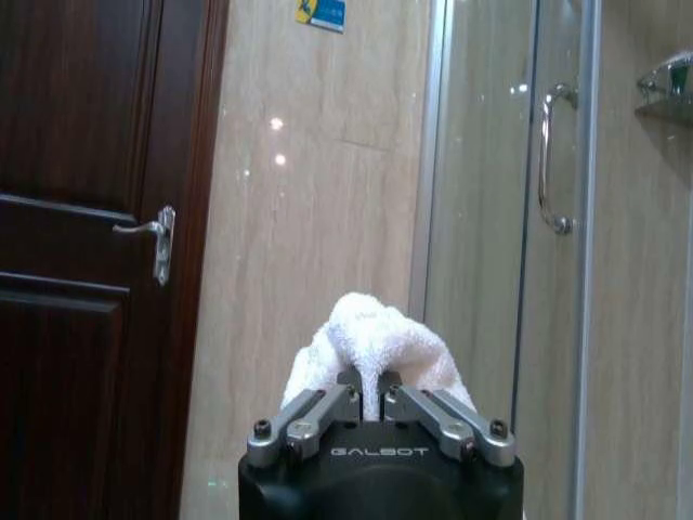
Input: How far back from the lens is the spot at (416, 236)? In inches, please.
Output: 36.1 inches
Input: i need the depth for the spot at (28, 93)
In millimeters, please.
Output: 858 millimeters
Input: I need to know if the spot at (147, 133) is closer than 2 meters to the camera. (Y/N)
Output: Y
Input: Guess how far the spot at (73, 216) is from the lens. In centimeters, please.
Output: 86.5 centimeters
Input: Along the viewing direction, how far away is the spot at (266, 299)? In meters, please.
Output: 0.851 meters
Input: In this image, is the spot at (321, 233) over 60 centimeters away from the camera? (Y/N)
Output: Y
